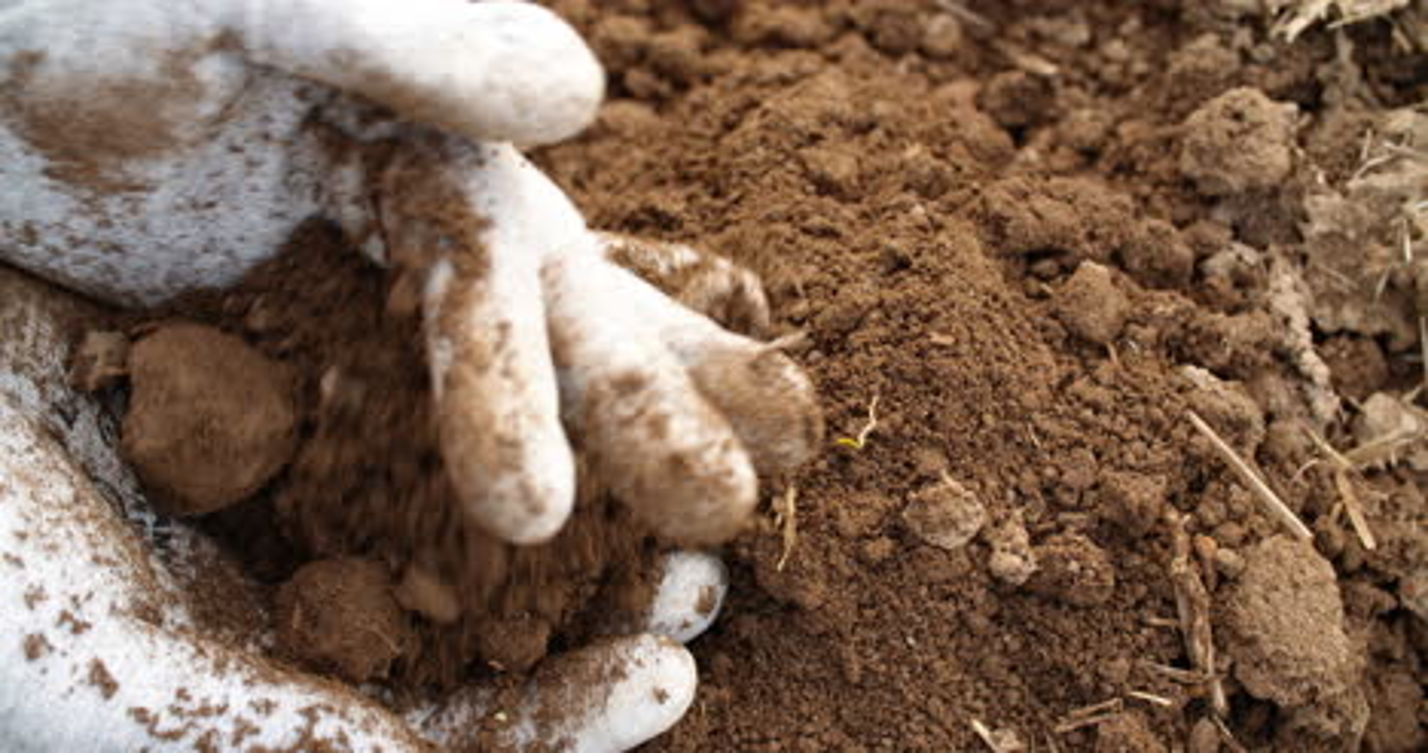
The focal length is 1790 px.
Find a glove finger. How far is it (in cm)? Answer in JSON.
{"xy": [483, 339], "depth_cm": 30.9}
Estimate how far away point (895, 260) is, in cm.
38.1
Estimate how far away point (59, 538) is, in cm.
32.4
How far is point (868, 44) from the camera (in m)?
0.448
